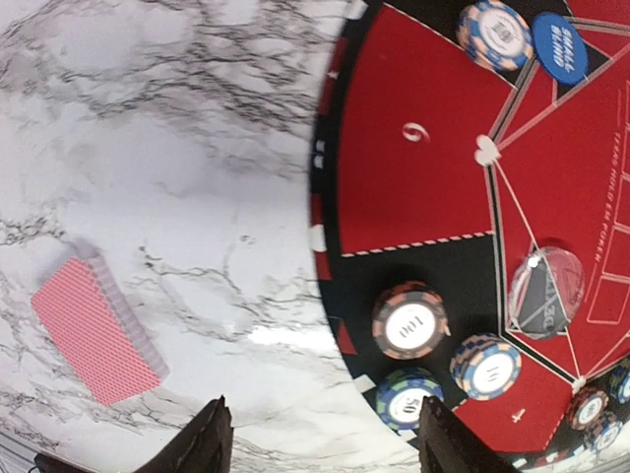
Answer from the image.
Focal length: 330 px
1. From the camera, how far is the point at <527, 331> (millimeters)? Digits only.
182
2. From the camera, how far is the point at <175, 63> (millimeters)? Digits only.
154
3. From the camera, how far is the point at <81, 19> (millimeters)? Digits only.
143
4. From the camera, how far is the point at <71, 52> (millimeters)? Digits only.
148
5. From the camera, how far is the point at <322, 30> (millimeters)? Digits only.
153
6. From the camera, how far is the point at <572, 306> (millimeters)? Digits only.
179
